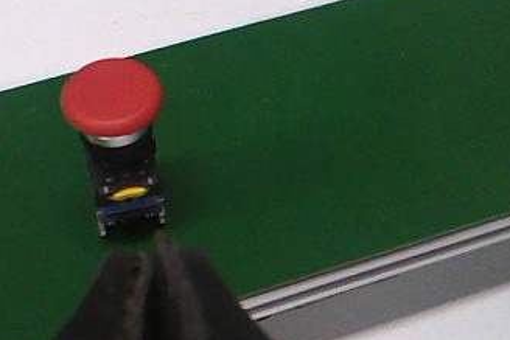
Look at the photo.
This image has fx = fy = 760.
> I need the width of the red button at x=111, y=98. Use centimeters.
about 3.7 centimeters
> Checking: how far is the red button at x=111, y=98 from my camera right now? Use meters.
about 0.278 meters
